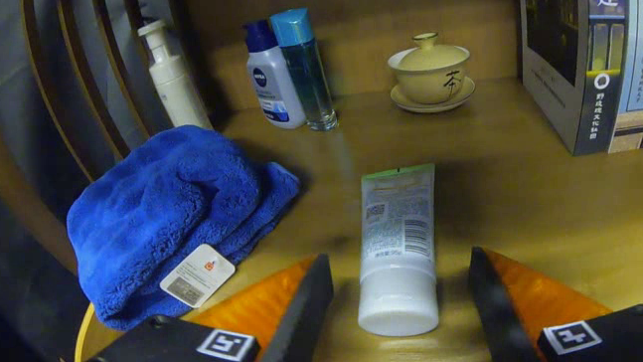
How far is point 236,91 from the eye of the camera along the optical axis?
0.468m

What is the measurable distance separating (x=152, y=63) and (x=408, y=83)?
0.301m

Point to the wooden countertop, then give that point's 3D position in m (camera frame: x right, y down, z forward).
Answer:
[609, 228], at (0.168, 0.043, 0.139)

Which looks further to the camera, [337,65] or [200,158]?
[337,65]

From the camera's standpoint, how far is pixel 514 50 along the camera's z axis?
1.015ft

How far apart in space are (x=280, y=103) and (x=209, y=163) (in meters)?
0.180

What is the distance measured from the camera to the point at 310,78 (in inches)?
12.27

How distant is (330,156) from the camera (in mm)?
305

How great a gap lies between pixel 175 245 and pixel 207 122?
0.267m

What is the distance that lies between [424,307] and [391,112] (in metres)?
0.268

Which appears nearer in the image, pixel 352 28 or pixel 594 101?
pixel 594 101

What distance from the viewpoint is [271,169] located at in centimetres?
23.1

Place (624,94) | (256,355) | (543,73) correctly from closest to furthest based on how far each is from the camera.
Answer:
(256,355), (624,94), (543,73)

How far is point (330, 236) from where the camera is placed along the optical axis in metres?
0.221

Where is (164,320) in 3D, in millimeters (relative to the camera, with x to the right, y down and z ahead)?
(-54, 54, 88)

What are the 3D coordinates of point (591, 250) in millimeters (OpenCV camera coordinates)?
(148, 55, 136)

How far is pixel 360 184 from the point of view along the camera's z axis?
25.8 cm

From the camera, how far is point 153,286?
6.72 inches

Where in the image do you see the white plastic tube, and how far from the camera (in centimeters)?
(398,252), 15.0 centimeters
